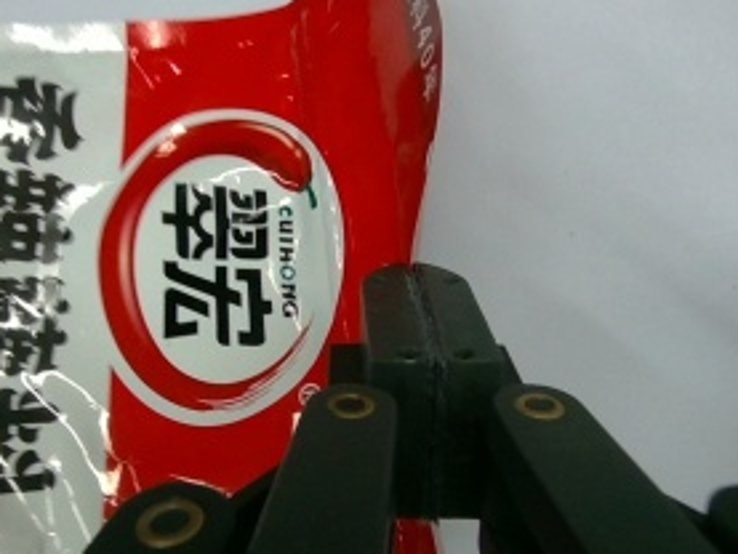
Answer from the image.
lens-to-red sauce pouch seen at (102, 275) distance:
14.2 centimeters
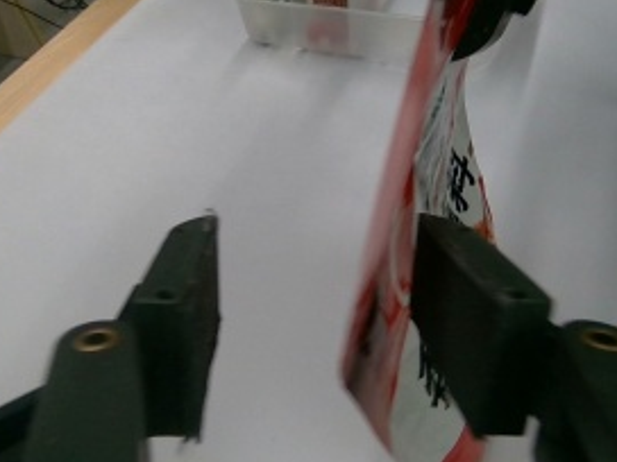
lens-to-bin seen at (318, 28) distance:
40.9 centimeters
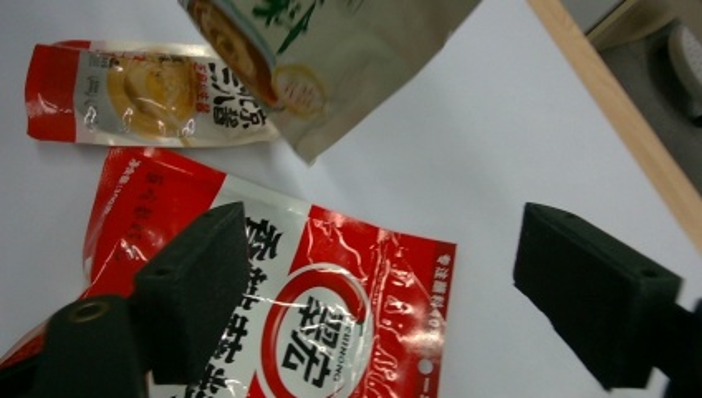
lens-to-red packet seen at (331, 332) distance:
21.1 centimeters
